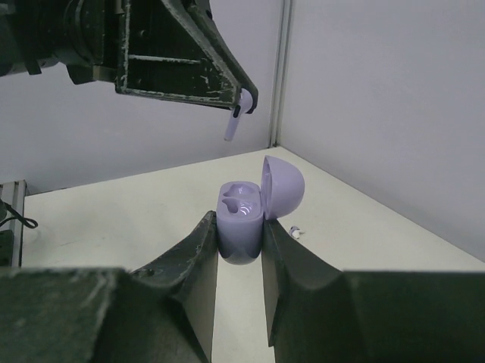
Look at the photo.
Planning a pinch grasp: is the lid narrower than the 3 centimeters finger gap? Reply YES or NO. YES
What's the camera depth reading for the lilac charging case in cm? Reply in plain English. From the viewpoint of this photo, the lilac charging case is 12.9 centimeters away.
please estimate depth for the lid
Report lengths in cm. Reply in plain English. The estimated depth of the lid from the camera is 12.2 centimeters.
